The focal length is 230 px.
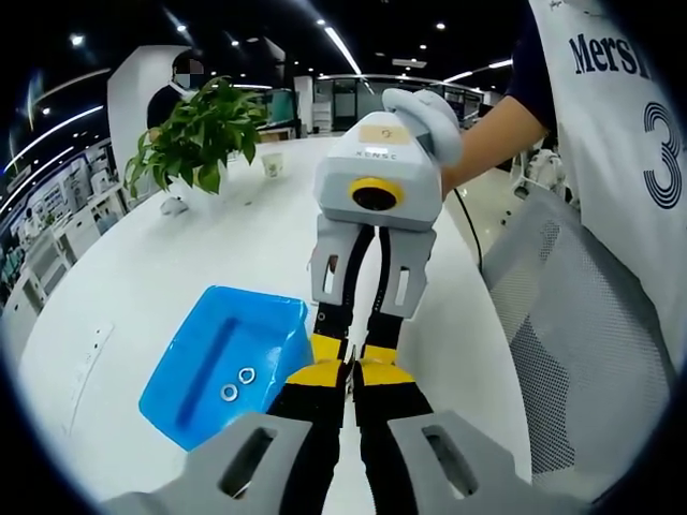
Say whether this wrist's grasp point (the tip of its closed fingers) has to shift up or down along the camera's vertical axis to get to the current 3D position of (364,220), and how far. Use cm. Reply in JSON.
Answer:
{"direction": "up", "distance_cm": 8.4}

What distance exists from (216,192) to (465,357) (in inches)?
21.97

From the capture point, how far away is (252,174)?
2.498 feet

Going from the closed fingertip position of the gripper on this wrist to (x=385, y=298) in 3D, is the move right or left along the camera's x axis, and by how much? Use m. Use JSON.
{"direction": "right", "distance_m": 0.021}

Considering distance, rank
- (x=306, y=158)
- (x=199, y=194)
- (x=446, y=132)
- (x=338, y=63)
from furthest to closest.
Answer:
(x=338, y=63)
(x=306, y=158)
(x=199, y=194)
(x=446, y=132)

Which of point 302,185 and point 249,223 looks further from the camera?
point 302,185

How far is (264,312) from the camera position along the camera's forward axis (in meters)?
0.226

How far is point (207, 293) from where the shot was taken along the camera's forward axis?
0.216 meters

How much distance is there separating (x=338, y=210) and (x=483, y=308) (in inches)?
9.39

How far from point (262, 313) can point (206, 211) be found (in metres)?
0.449

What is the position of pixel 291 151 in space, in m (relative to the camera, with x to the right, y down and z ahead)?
(-0.299, -0.566, 1.077)

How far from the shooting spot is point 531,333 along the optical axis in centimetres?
20.6

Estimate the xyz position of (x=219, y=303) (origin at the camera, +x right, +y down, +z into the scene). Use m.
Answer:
(-0.148, 0.051, 0.228)

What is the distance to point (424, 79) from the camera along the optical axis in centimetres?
439.6

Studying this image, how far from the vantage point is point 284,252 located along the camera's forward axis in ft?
1.186

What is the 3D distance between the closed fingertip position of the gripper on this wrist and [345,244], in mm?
81

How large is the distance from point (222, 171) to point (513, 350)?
0.666 m

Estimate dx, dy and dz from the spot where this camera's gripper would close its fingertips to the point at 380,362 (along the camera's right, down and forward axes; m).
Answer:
(0.018, 0.008, 0.020)

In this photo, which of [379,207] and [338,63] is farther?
[338,63]

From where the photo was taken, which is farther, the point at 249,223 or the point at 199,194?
the point at 199,194

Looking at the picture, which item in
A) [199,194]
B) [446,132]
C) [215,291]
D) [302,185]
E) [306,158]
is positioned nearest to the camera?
[446,132]

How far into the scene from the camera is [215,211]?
512mm

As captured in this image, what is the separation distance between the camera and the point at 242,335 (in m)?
0.232

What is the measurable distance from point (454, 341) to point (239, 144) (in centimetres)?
55.3

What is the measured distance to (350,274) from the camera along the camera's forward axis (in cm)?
15.9

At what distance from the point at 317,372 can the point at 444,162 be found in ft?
0.436

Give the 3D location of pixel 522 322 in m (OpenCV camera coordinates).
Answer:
(0.232, 0.084, 0.228)
